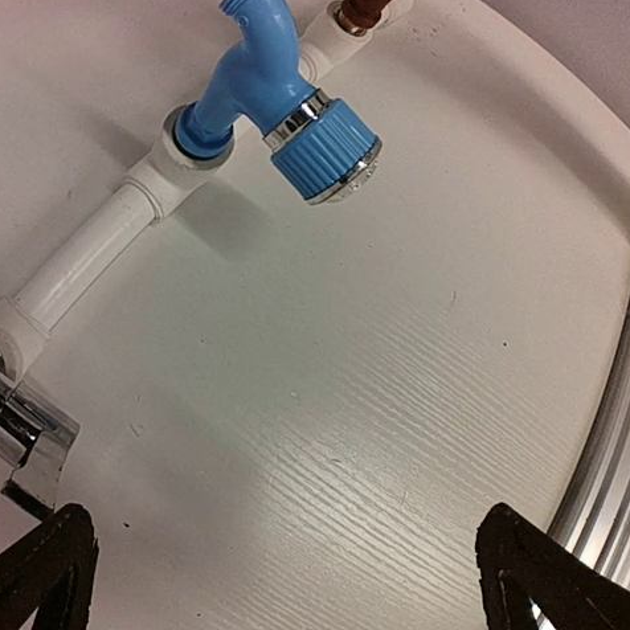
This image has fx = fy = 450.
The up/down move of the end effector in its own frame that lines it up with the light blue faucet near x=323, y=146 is 72 millimeters up.
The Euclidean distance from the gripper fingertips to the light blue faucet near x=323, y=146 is 126 millimeters.
